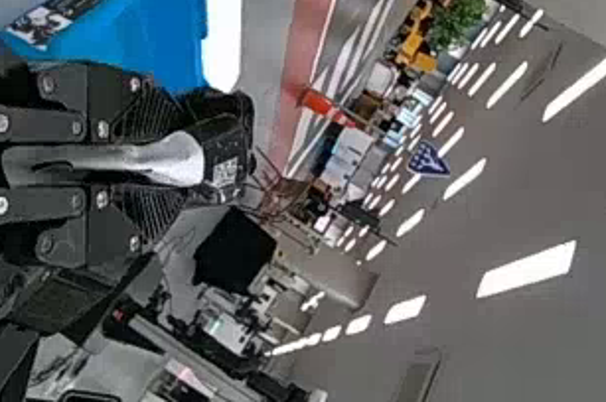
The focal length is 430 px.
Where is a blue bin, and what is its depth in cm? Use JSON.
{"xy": [143, 24], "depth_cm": 46.1}
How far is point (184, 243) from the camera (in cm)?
406.2
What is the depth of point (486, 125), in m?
6.336
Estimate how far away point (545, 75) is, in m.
5.458
